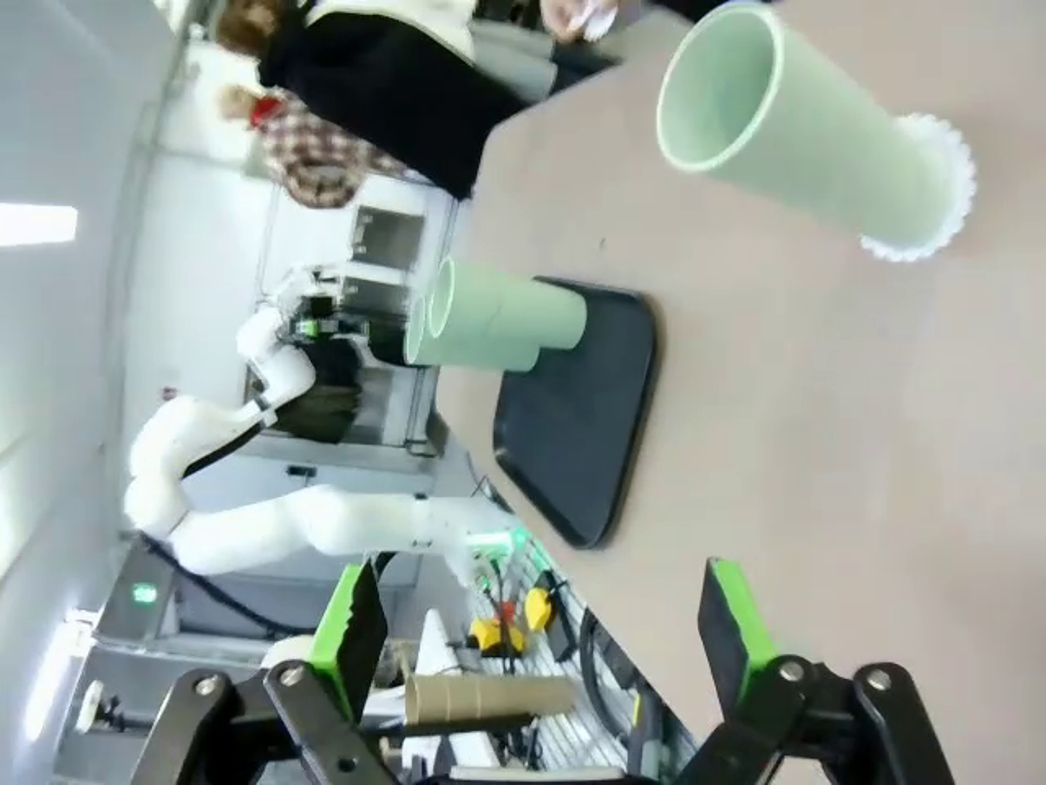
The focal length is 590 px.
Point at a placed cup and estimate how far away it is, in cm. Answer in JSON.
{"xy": [478, 301], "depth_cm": 58.2}
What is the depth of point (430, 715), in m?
0.750
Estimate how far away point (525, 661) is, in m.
1.014
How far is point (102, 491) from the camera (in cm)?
361.5
